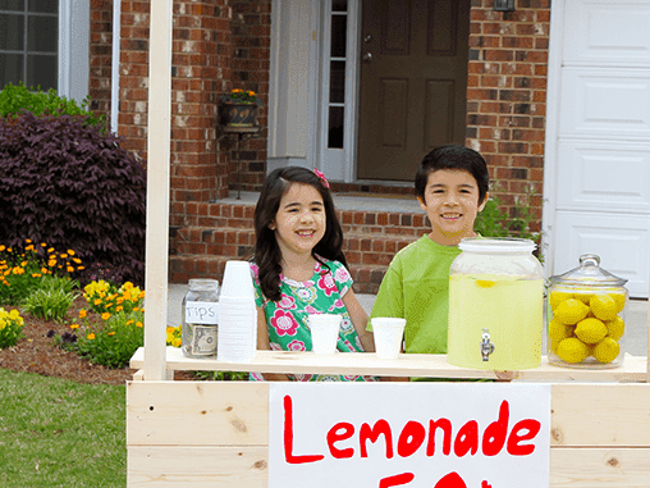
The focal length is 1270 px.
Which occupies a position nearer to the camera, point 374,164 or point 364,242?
point 364,242

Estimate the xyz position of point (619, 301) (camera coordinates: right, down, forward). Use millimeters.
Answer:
(616, 120, 2627)

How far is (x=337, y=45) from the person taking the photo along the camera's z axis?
416 inches

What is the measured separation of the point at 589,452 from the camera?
8.65 ft

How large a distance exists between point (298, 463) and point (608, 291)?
28.8 inches

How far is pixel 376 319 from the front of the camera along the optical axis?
2846 mm

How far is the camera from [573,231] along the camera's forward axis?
340 inches

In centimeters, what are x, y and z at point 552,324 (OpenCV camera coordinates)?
(48, 17, 269)

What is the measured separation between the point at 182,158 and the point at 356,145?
6.70 feet

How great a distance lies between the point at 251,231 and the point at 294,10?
6.76 ft

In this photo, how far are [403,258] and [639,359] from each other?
0.81m

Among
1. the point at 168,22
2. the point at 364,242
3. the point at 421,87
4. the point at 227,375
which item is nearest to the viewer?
the point at 168,22

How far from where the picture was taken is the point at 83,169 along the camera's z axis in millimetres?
8038

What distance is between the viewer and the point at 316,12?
10.3 m

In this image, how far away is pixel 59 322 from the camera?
685 centimetres

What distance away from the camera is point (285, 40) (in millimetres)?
10053

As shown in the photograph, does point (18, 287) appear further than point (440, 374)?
Yes

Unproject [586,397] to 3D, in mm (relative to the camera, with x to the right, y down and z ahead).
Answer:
(543, 319, 2619)

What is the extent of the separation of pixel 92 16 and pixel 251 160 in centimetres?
161

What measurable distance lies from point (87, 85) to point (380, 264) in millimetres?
2777

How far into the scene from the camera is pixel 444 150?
3439 mm

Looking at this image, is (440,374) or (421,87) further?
(421,87)

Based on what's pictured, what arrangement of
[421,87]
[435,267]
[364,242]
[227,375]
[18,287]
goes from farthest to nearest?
[421,87], [364,242], [18,287], [227,375], [435,267]
